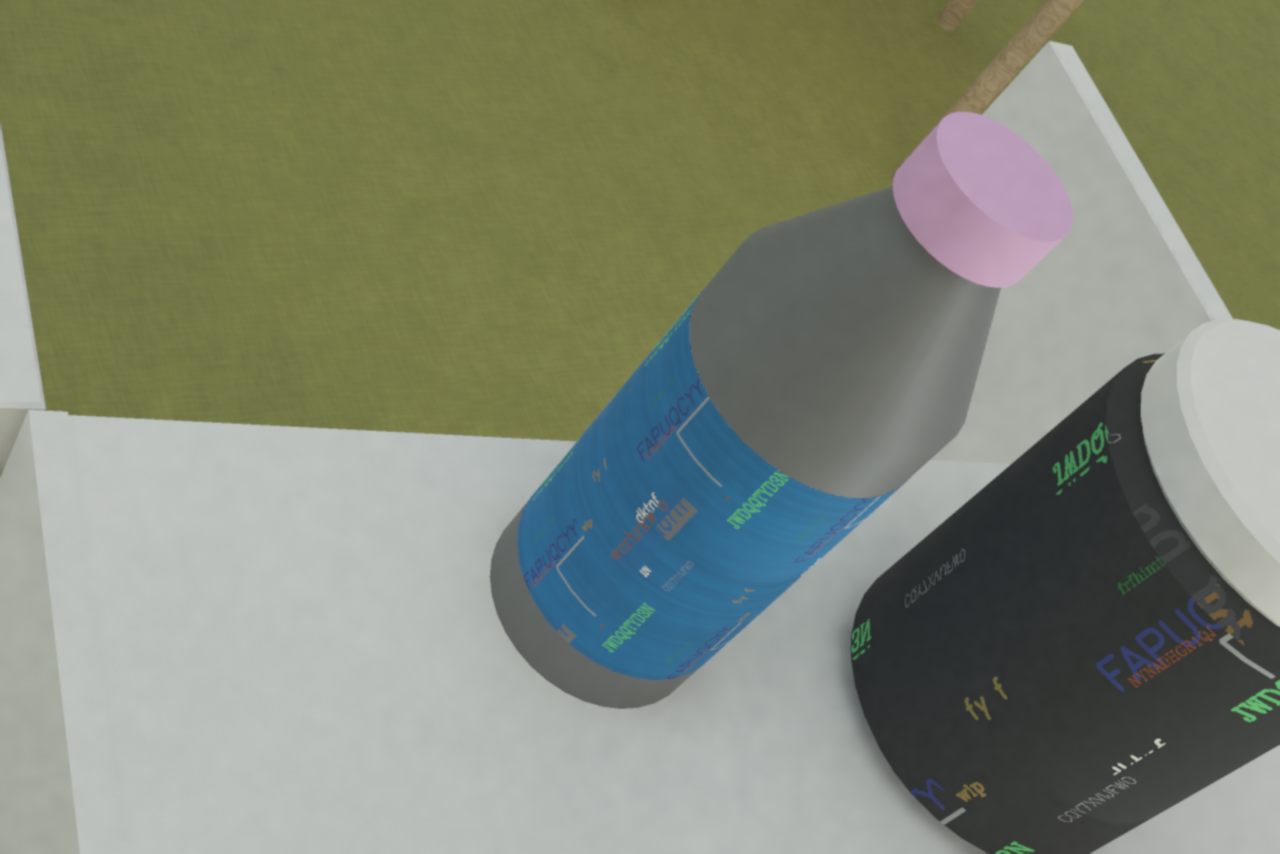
> Range to the bottle seen at (773, 418)?
about 12.1in
> Need the farther of the point at (570, 136) and the point at (983, 466) from the camera.
the point at (570, 136)
> If I'm looking through this camera, how far away is the point at (410, 684)?
about 14.1in
> Please determine whether the point at (1206, 69) is closer to the camera than the point at (35, 556).
no
> Work out how far the point at (788, 390) is from the camera's viewpoint.
about 11.9in
